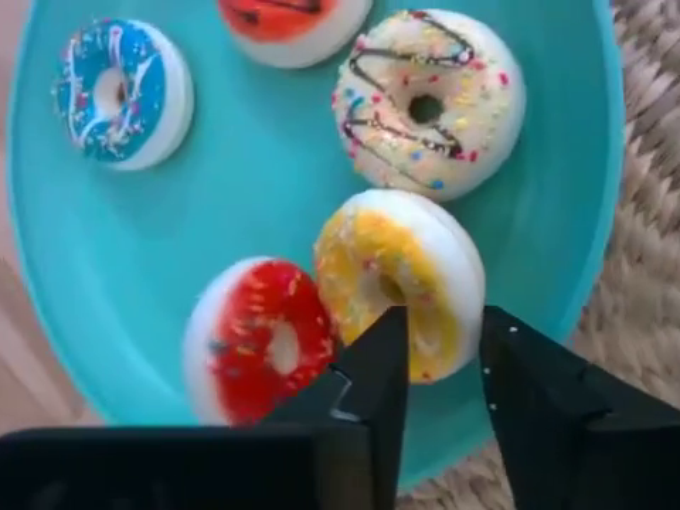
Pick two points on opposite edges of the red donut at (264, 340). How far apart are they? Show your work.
Physical size ≈ 4.0 cm
Edges: (186, 366), (324, 311)
Size in pixels = √((324 - 186)² + (366 - 311)²) = 149 px
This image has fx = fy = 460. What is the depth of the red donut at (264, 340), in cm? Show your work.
Depth = focal length · physical size / size in pixels = 460 · 4.0 / 149 = 12.3 cm
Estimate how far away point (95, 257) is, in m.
0.167
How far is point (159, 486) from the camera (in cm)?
3.6
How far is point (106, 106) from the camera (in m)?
0.151
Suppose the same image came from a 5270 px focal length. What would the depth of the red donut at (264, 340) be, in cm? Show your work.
Depth = focal length · physical size / size in pixels = 5270 · 4.0 / 149 = 141.5 cm
